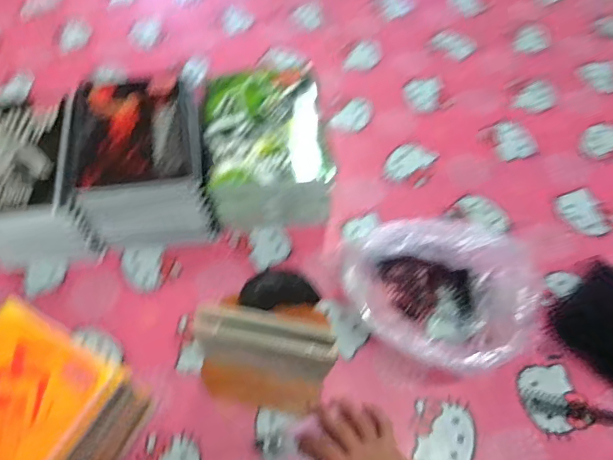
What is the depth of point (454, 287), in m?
0.447
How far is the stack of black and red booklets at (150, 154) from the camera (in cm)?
59.4
